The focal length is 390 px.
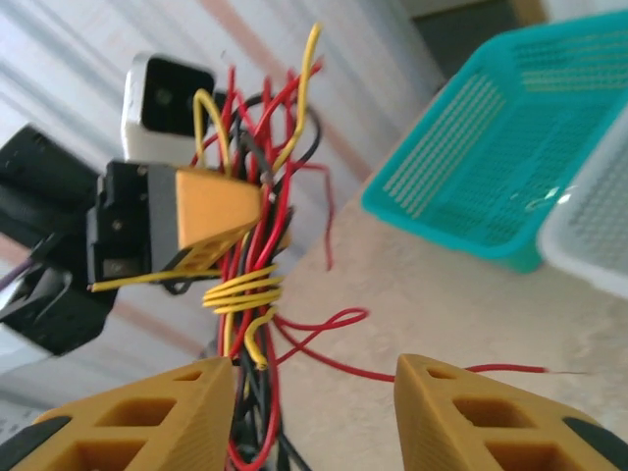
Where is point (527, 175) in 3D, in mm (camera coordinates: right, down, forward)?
(298, -80, 530)

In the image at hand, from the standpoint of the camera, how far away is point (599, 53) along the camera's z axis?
0.49 m

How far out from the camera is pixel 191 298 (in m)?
0.78

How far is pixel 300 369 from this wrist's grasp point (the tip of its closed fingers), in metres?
0.54

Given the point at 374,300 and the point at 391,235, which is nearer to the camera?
the point at 374,300

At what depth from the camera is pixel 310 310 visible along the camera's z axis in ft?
2.20

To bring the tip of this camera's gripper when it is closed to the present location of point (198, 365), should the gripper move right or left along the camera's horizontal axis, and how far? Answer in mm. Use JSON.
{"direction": "left", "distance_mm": 26}

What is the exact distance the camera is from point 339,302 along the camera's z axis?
2.085 ft

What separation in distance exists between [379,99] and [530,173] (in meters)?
0.39

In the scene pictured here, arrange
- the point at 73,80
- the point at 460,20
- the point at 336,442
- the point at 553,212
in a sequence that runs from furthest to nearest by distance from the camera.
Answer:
the point at 460,20 → the point at 73,80 → the point at 336,442 → the point at 553,212

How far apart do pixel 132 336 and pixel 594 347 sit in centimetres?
72.9

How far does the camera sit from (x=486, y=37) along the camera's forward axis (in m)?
2.28

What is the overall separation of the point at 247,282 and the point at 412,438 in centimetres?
11.1

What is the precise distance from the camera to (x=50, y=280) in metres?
0.28

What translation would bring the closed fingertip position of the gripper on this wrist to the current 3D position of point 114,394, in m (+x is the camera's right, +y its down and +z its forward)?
(-0.038, -0.004, -0.022)

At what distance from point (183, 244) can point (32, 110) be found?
1.890 feet

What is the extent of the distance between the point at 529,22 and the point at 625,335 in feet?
1.80

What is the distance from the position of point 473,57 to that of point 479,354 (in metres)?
0.44

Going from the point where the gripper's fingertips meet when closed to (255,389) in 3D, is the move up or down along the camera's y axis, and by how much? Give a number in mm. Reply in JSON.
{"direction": "down", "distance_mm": 35}

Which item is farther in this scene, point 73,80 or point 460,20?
point 460,20

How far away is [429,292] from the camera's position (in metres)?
0.53

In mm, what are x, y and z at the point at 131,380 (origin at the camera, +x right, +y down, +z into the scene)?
(-361, 295, 771)

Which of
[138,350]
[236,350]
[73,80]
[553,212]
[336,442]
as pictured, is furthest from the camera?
[138,350]

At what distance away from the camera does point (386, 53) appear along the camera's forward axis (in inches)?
31.38

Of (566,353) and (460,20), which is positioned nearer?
(566,353)

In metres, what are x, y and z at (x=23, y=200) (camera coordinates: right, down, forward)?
(-0.183, -0.021, 0.242)

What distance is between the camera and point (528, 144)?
22.04 inches
